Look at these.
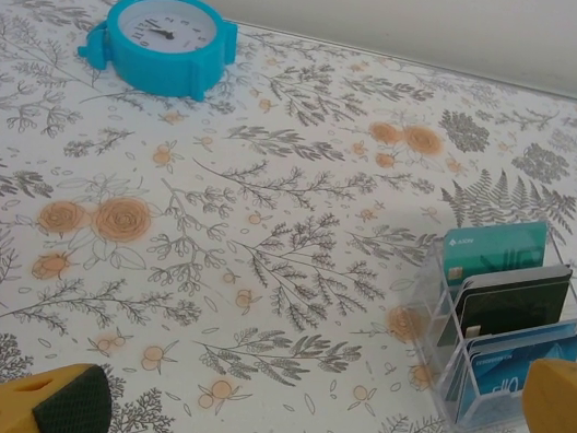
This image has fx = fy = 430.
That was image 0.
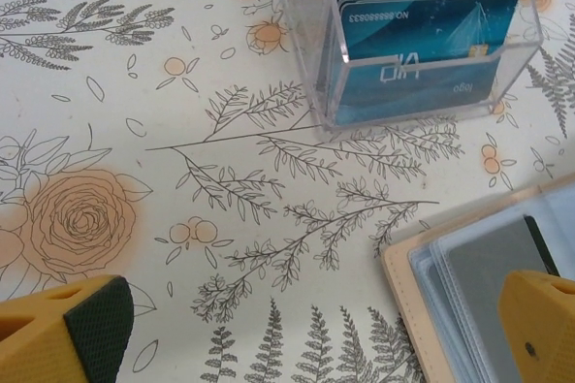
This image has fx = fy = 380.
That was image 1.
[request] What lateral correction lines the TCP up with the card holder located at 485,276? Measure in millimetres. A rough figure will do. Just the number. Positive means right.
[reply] 79
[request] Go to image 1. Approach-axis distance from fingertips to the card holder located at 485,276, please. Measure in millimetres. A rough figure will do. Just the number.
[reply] 63
